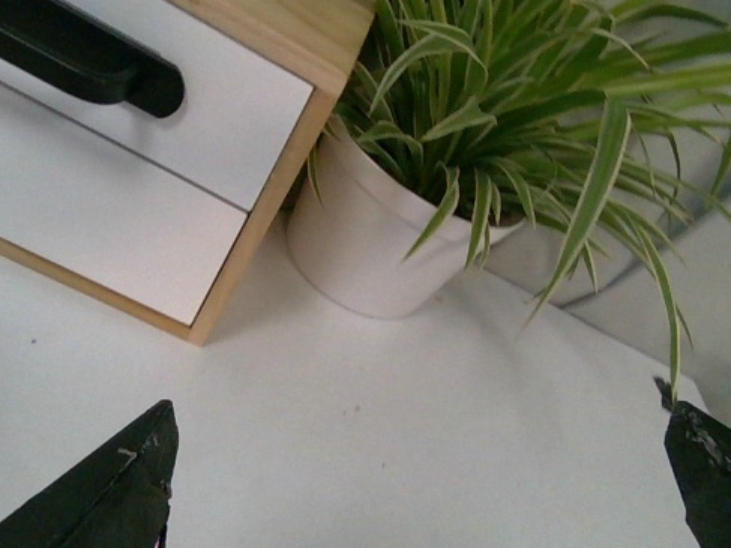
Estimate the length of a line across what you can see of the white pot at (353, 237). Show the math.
Physical size ≈ 13.5 cm
Opposite edges: (304, 186), (436, 290)
Size in pixels = √((436 − 304)² + (290 − 186)²) = 168 px
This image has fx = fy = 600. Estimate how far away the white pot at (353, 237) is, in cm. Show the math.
Distance = focal length × physical size ÷ size in pixels = 600 × 13.5 ÷ 168 = 48.2 cm
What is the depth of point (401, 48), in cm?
39.0
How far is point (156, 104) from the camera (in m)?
0.28
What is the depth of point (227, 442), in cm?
35.9
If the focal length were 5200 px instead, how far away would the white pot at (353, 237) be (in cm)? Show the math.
Distance = focal length × physical size ÷ size in pixels = 5200 × 13.5 ÷ 168 = 417.9 cm
